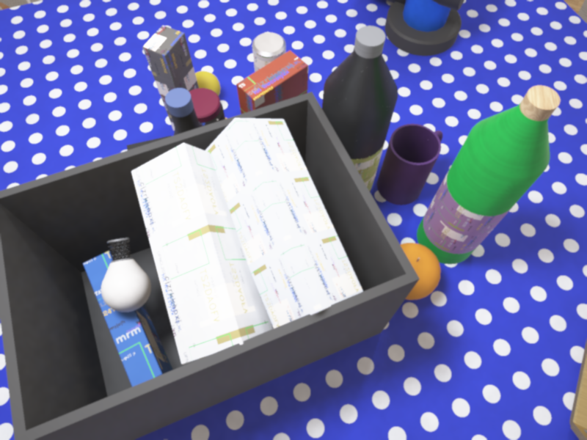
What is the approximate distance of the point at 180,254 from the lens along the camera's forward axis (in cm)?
44.2

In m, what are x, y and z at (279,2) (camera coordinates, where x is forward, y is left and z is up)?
(0.953, 0.029, 0.459)

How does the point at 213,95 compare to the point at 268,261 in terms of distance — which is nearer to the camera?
the point at 268,261

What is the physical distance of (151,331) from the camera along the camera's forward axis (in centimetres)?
59.5

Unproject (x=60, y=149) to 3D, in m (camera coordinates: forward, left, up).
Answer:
(0.778, 0.402, 0.121)

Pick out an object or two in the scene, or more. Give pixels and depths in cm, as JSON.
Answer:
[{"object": "bottle", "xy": [489, 177], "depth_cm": 48.2}, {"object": "mug", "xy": [403, 174], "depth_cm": 65.3}, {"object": "box", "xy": [280, 221], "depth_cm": 43.3}]

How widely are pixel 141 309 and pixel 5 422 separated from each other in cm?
22.0

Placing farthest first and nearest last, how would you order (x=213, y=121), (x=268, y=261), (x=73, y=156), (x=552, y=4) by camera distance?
(x=552, y=4)
(x=73, y=156)
(x=213, y=121)
(x=268, y=261)

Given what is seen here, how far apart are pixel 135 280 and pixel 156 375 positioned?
0.111 m

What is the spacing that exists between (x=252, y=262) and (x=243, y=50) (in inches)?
22.27

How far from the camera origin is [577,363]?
0.614 metres

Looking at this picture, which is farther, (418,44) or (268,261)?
(418,44)

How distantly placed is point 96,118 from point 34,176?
14.6cm

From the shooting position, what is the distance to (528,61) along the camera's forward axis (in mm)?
874

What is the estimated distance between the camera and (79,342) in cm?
56.4

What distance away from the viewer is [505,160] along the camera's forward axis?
46.4cm

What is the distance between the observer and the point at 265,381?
23.36 inches

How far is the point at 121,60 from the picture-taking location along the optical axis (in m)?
0.876
